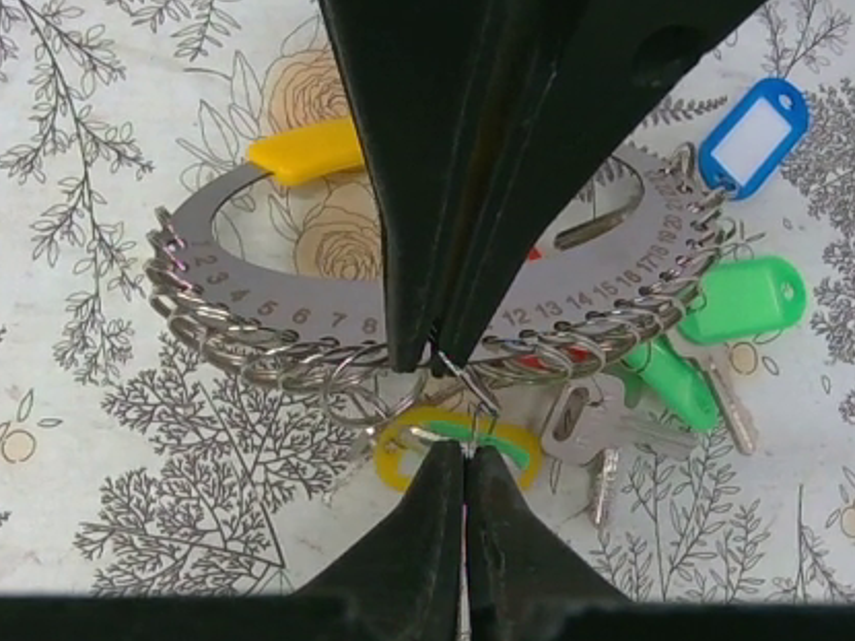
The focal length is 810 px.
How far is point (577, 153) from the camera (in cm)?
10.1
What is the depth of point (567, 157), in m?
0.102
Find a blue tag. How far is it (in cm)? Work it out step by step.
Position in the image: (759, 132)
Opposite edges: (727, 114), (779, 161)
Span in pixels = √((779 - 727)² + (161 - 114)²) = 70 px
Physical span ≈ 2.1 cm
Depth = focal length × physical span / span in pixels = 810 × 2.1 / 70 = 24.3 cm
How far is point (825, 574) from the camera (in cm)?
23.2
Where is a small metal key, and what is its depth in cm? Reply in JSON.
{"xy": [590, 421], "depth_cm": 21.2}
